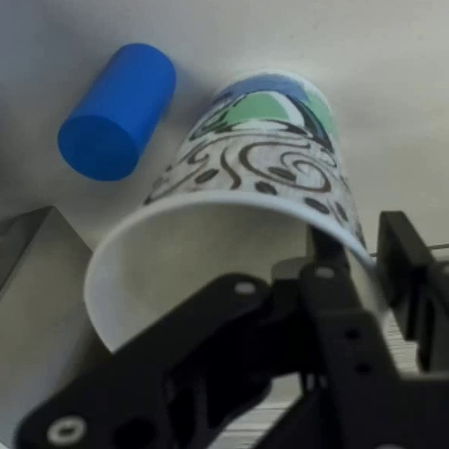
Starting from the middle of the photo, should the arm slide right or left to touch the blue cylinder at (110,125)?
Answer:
left
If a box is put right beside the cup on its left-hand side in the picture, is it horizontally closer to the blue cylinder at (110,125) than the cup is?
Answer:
yes
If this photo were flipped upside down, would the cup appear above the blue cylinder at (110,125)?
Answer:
yes
